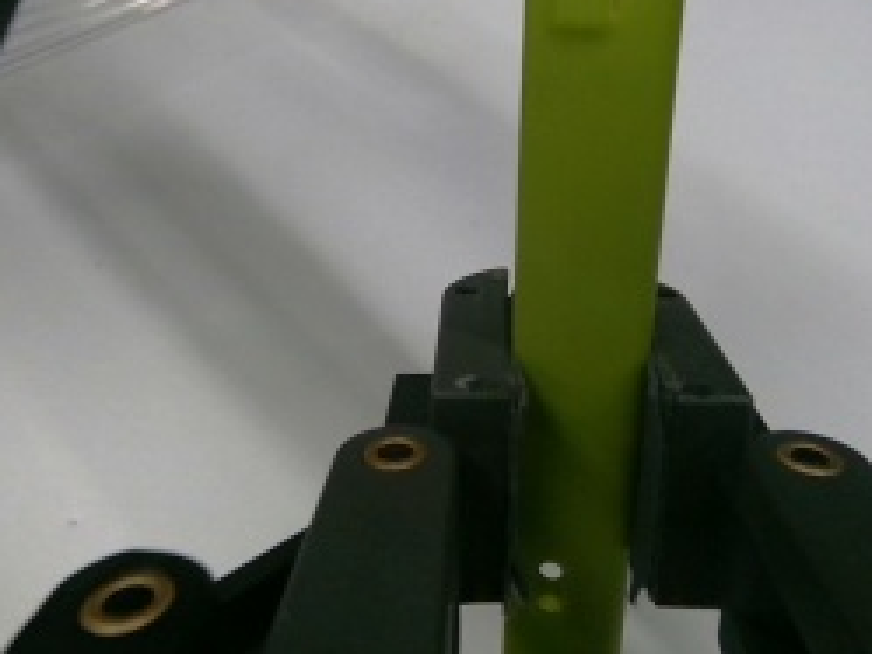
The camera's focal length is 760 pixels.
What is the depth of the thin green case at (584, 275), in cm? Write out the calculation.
Real size ≈ 1.4 cm
Endpoints: (517, 272), (656, 279)
Size in the image = sqrt((656 - 517)^2 + (279 - 272)^2) = 139 px
Distance = focal length * real size / size in the image = 760 * 1.4 / 139 = 7.7 cm
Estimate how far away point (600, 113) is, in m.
0.073
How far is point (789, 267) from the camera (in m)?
0.221
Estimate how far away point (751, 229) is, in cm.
23.0
